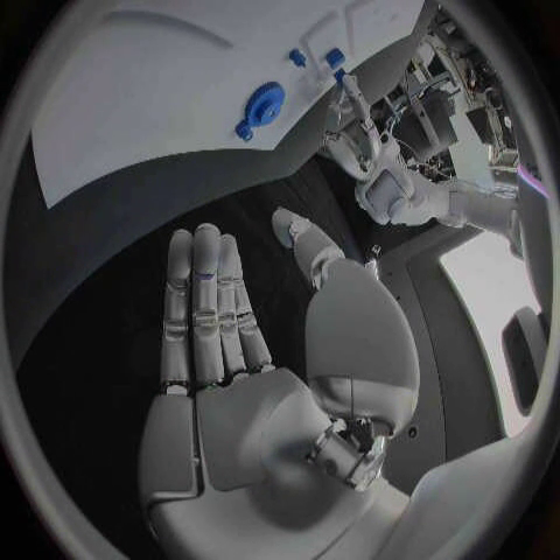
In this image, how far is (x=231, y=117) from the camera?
14.6 centimetres

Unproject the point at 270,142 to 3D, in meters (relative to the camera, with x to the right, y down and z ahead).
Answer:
(-0.013, -0.227, 0.278)

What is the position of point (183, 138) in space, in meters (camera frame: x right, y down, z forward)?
(-0.098, -0.121, 0.124)

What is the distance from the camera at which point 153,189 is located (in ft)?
0.519

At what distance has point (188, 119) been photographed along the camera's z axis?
4.24 inches

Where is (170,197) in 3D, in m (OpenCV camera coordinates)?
(-0.167, -0.105, 0.204)

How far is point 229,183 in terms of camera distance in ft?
1.093

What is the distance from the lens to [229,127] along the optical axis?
16.1cm

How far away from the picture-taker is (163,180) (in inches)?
6.40

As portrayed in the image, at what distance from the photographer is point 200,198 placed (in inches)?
11.11

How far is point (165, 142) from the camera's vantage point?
109 mm

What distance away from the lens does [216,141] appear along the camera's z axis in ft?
0.550
